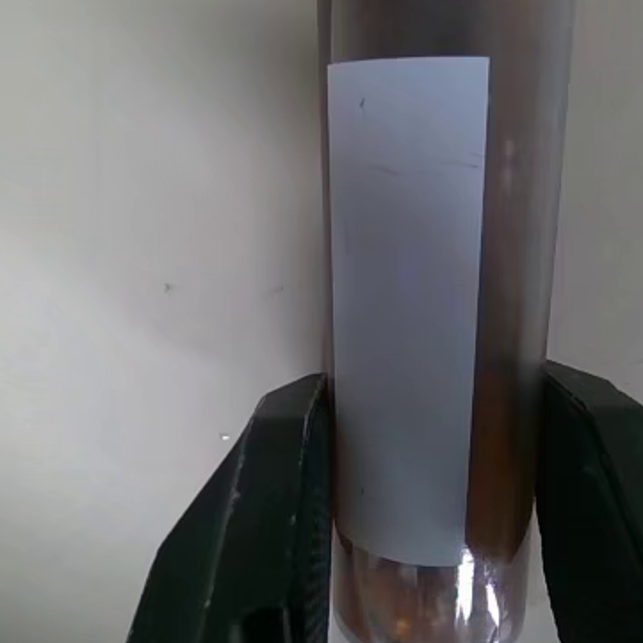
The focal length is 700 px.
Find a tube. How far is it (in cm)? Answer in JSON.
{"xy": [446, 9], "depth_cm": 6.7}
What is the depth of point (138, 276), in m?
0.111
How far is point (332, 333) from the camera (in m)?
0.083
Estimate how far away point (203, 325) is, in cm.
11.2
